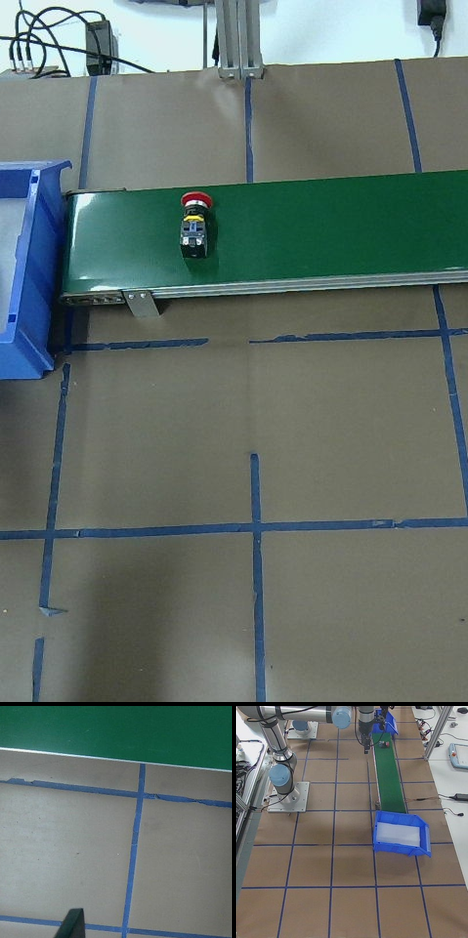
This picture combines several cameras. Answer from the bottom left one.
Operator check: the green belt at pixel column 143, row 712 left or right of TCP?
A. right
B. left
B
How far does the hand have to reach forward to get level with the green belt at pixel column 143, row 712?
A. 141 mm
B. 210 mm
B
